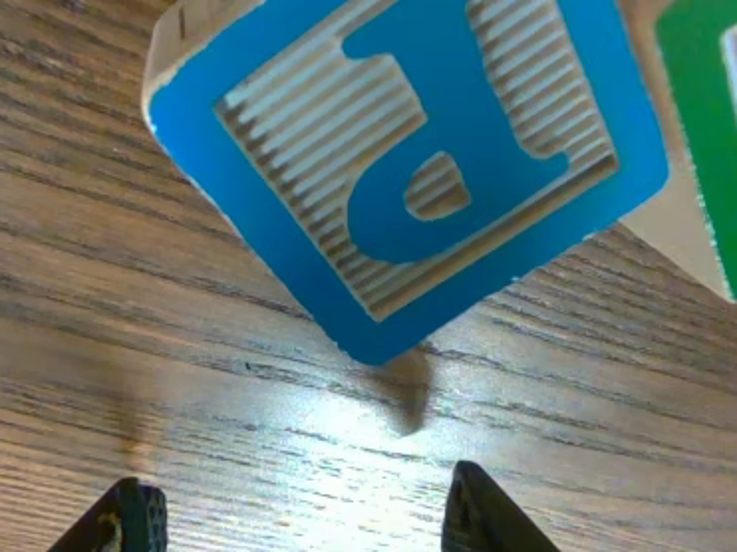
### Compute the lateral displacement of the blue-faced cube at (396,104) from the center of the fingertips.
Right 0.9 cm.

